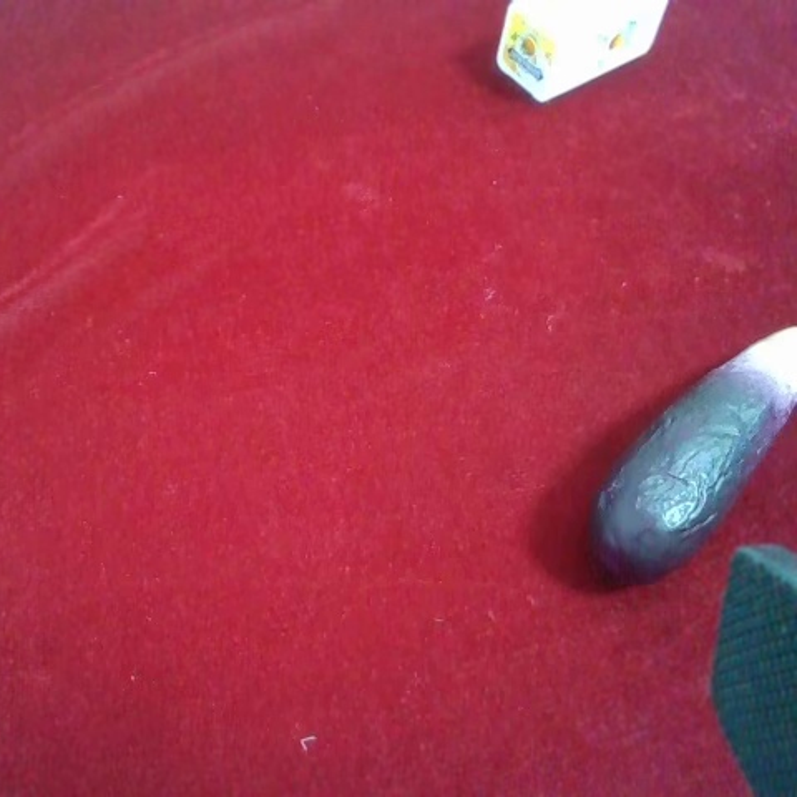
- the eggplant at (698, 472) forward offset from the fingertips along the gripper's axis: 227mm
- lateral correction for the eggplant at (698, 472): right
